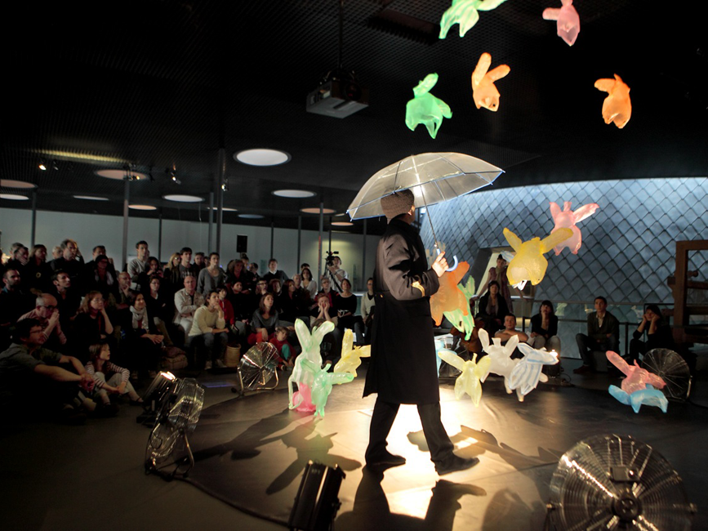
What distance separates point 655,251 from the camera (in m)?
9.57

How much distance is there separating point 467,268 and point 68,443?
298cm

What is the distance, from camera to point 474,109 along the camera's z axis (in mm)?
6153

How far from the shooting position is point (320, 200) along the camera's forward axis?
12.9 metres

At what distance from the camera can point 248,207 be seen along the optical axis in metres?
14.5

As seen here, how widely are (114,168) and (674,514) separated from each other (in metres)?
10.5

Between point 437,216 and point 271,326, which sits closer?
point 271,326

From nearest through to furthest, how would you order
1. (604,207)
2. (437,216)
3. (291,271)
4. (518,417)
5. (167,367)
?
(518,417)
(167,367)
(604,207)
(437,216)
(291,271)

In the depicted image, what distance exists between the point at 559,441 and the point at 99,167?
952 centimetres

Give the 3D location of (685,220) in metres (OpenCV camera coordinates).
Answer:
(6.15, -0.84, 9.53)

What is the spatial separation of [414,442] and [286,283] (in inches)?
190

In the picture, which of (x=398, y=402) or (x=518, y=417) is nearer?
(x=398, y=402)

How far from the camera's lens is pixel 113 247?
53.0ft

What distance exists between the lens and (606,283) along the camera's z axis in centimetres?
983

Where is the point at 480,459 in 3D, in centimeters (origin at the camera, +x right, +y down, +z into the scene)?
(81, 124, 331)

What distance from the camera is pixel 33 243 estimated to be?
14.2 metres

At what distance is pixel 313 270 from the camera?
18661 mm

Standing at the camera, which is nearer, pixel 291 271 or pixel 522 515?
pixel 522 515

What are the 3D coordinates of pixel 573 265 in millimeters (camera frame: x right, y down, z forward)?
(4330, 8, 10172)

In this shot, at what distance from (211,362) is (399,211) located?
433 cm

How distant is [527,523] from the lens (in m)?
2.39

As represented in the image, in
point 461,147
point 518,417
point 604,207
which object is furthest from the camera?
point 604,207

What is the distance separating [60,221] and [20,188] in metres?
3.34
